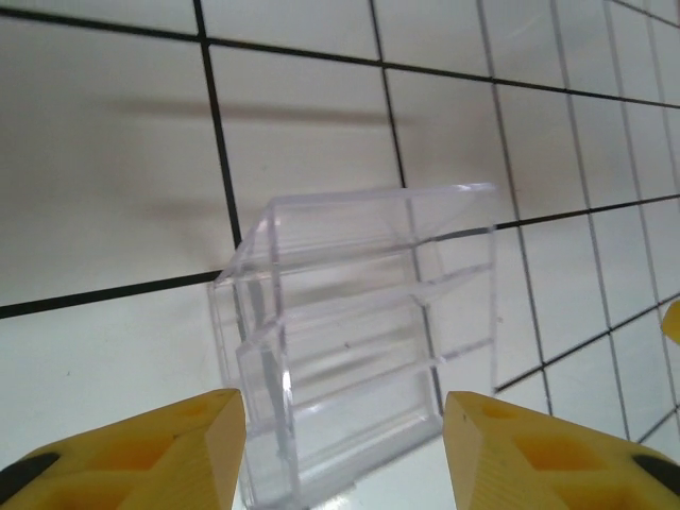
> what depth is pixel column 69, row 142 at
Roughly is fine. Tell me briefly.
Measured from the camera, pixel column 69, row 142 is 0.15 m away.
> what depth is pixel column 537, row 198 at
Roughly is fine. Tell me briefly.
Measured from the camera, pixel column 537, row 198 is 0.30 m away.
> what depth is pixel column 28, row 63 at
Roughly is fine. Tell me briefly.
Measured from the camera, pixel column 28, row 63 is 0.14 m away.
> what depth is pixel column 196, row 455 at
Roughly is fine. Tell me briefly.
Measured from the camera, pixel column 196, row 455 is 0.07 m away.
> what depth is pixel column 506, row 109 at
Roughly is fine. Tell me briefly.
Measured from the camera, pixel column 506, row 109 is 0.29 m away.
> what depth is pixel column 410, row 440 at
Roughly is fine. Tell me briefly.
Measured from the camera, pixel column 410, row 440 is 0.22 m away.
